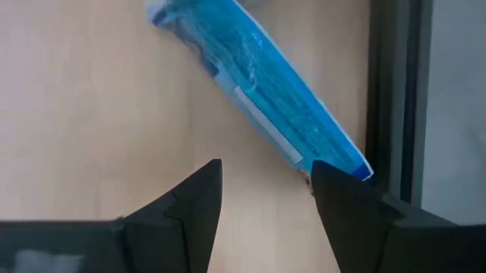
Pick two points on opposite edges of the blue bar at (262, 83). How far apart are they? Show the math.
Actual size ≈ 3.1 cm
Edge pixels: (239, 106), (286, 60)
Size in the image = √((286 - 239)² + (106 - 60)²) = 66 px
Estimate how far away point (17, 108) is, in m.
0.12
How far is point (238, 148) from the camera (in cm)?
13.5
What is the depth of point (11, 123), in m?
0.12
